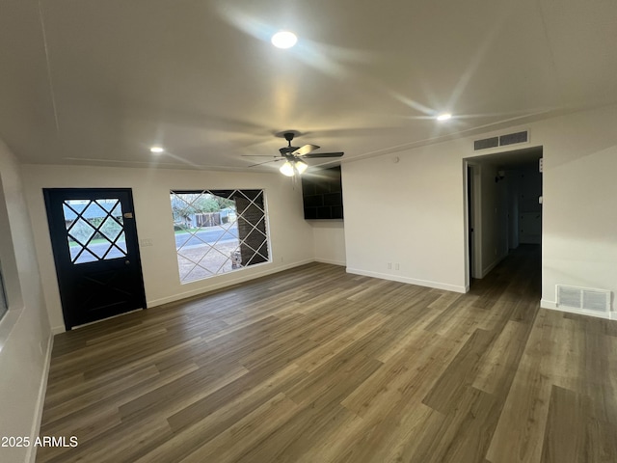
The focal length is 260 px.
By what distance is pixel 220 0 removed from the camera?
1.13m

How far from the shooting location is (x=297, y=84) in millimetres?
1934

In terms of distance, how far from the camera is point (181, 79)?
176 cm

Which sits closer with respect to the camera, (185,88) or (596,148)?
(185,88)

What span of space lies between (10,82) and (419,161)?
15.2 feet

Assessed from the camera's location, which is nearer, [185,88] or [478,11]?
[478,11]

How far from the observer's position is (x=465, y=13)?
129 cm

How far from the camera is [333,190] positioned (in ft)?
20.1

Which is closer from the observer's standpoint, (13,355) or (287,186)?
(13,355)

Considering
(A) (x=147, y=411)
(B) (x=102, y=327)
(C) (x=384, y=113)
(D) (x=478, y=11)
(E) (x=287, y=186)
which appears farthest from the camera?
(E) (x=287, y=186)

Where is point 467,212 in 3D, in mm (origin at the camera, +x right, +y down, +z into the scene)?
(2497, -296, 4113)

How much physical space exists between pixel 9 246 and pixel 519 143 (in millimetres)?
5596

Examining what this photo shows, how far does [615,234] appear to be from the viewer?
2904 millimetres

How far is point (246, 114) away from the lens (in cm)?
245

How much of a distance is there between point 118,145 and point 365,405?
3.76 m

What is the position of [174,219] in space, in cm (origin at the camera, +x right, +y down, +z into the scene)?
(-254, -23, 493)

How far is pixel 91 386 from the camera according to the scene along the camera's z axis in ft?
8.17

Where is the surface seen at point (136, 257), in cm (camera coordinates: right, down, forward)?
(-292, 43, 443)

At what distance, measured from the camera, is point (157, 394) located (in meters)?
2.29

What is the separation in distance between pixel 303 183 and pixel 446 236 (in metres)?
3.75

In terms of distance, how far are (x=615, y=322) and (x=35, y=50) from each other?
5492mm

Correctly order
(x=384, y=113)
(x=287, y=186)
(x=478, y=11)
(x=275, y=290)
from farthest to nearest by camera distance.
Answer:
(x=287, y=186)
(x=275, y=290)
(x=384, y=113)
(x=478, y=11)

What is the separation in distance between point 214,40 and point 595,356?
12.9 ft
